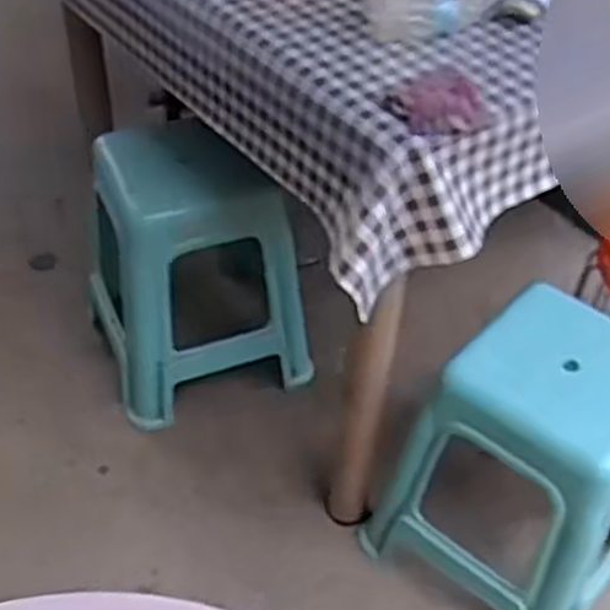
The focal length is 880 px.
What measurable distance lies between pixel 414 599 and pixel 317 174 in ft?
2.427

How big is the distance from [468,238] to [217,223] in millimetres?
612

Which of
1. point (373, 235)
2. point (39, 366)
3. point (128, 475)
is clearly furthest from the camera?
point (39, 366)

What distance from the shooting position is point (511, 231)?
201.9cm

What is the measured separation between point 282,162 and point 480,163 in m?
0.267

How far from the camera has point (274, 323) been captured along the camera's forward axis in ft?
5.569

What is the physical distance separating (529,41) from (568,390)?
0.486m

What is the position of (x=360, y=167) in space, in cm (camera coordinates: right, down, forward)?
(6.6, -16.5, 106.3)

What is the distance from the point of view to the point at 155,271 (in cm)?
154.3

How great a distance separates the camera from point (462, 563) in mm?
1340

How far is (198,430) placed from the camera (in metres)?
1.679

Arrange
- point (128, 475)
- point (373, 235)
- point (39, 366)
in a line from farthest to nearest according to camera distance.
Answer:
point (39, 366) → point (128, 475) → point (373, 235)

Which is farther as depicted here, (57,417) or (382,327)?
(57,417)

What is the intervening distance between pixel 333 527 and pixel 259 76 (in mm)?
779

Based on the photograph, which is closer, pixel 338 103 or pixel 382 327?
pixel 338 103

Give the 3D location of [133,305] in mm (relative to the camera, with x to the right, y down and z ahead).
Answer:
(-311, 0, 1599)

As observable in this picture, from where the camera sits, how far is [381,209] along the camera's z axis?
1.023m

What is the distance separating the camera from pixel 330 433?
161.3 centimetres

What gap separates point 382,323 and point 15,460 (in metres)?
0.734

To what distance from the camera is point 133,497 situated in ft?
5.052

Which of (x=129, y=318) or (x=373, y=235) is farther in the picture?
(x=129, y=318)

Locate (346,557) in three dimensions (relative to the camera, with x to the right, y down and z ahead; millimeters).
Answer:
(70, 424, 1470)

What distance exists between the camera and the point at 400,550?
4.871ft
